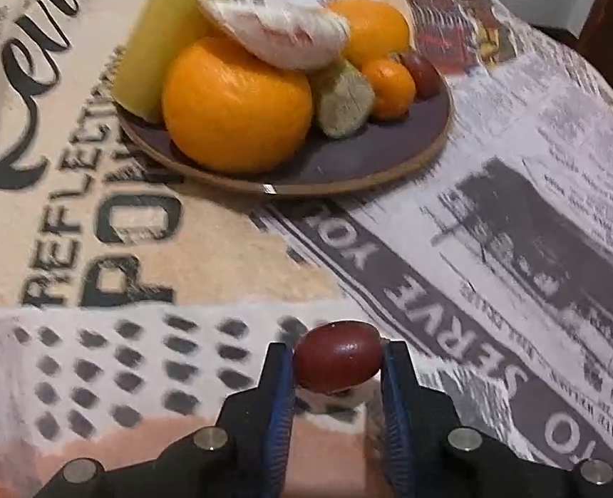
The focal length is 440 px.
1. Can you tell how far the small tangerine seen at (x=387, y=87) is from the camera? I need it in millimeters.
Its depth is about 220mm.
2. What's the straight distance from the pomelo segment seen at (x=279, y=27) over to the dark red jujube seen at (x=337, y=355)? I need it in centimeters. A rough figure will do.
It comes to 12cm.
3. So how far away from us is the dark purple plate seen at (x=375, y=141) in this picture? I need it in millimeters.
Around 224mm.
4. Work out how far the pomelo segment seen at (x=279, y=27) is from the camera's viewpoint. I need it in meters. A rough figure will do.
Close to 0.15m.
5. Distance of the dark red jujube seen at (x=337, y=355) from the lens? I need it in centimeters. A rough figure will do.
The camera is 11cm from the dark red jujube seen at (x=337, y=355).
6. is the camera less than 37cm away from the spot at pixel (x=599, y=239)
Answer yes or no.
Yes
